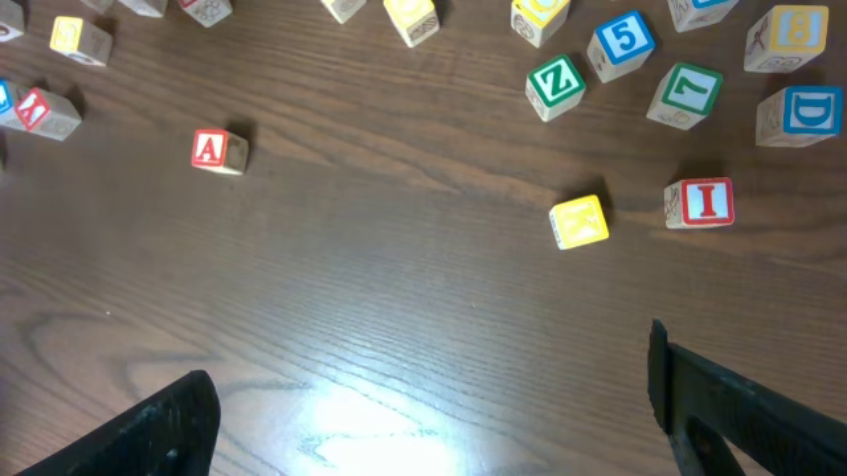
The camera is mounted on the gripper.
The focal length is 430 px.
### Of the two ends of the x-interval covering the yellow cube at x=577, y=220 and the blue-lettered block at x=801, y=113, which, right or left, is set by the yellow cube at x=577, y=220?
left

### To drag the yellow block at x=69, y=25 toward the middle of the image, which side of it do you hold, left or right?
right

### If the yellow cube at x=577, y=220 were shoved sideways into the blue-lettered block at x=801, y=113, which side of the yellow cube at x=577, y=220 would take the hit, left or right, as the camera sees it?
right

### If y increases upward from the bottom of the image, is the y of the blue-lettered block at x=801, y=113 minus the y of the yellow block at x=69, y=25 negative or positive?
negative

